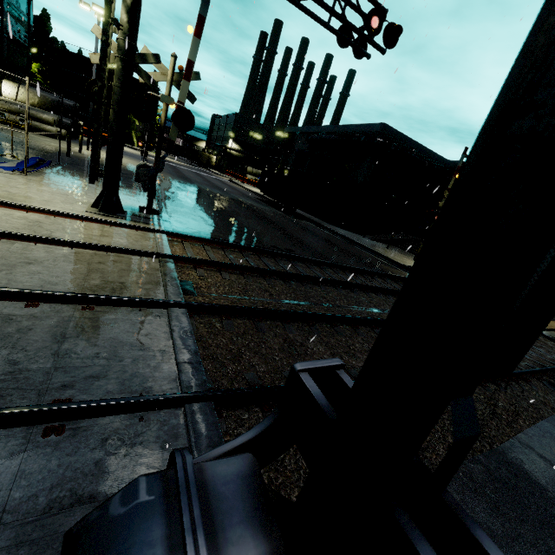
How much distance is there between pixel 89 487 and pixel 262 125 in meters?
83.2

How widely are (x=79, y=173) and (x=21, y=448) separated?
48.7ft

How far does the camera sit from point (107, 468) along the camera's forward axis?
7.41ft

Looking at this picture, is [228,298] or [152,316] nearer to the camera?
[152,316]

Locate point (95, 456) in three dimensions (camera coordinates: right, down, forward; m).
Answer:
(-1.52, 1.49, 2.32)

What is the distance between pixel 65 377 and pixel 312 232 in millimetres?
19851

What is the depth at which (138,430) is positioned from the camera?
2.63 m

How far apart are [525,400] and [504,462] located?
2.92m

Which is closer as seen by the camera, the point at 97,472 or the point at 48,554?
the point at 48,554

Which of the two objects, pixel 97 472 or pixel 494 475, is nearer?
pixel 97 472

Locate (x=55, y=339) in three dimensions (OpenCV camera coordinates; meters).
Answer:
(-2.68, 0.75, 3.34)

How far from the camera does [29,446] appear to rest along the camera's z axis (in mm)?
2236

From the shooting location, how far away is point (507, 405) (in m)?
5.71

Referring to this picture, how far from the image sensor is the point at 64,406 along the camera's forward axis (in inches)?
97.3

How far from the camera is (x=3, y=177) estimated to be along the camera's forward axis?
28.9ft

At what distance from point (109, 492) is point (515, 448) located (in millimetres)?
5895

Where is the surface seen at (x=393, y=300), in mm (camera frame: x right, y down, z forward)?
(4322, 858, 10359)

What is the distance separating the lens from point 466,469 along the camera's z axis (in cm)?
383

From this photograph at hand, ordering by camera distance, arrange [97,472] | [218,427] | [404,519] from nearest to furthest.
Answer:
[404,519] → [97,472] → [218,427]

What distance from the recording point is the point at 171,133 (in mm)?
9734

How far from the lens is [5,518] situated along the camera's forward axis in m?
1.82

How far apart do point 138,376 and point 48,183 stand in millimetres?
10328

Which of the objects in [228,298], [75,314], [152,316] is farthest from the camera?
[228,298]
